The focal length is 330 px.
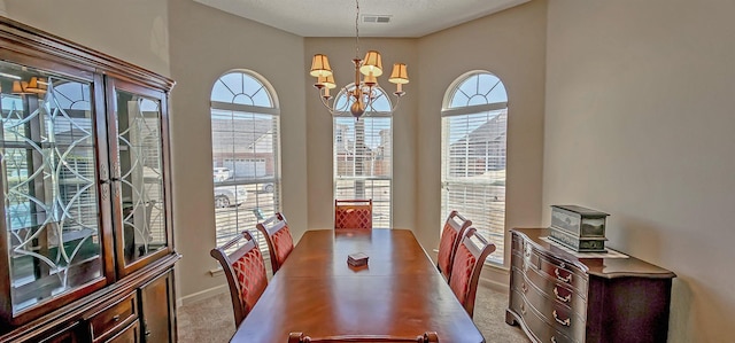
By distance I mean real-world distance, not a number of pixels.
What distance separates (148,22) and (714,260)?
171 inches

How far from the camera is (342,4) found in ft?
10.8

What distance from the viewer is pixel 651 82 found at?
215cm

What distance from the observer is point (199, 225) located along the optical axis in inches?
137

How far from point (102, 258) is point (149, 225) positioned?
0.46 metres

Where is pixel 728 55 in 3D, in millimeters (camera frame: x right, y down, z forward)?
(1858, -597, 1701)

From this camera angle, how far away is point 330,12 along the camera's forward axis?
3488 millimetres

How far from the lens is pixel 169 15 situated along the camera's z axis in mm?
3145

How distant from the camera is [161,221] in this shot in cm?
228

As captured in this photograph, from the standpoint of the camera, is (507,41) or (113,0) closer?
(113,0)

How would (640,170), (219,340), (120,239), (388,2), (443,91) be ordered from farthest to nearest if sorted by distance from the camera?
(443,91)
(388,2)
(219,340)
(640,170)
(120,239)

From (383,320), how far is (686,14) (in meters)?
2.44

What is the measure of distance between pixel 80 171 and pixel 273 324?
1299 millimetres

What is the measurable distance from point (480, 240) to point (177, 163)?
9.55ft

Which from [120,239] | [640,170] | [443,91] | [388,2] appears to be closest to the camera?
[120,239]

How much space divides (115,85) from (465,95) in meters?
3.41

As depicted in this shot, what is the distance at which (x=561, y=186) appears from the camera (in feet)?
10.2

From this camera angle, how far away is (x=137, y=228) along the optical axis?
2.11m

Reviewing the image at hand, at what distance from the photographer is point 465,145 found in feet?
13.2

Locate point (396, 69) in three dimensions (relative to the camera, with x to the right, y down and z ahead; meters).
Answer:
(0.21, -0.73, 2.37)

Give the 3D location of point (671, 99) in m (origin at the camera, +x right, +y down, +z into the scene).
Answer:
(1.85, -0.44, 2.01)

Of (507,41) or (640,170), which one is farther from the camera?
(507,41)

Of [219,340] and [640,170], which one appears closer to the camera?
[640,170]
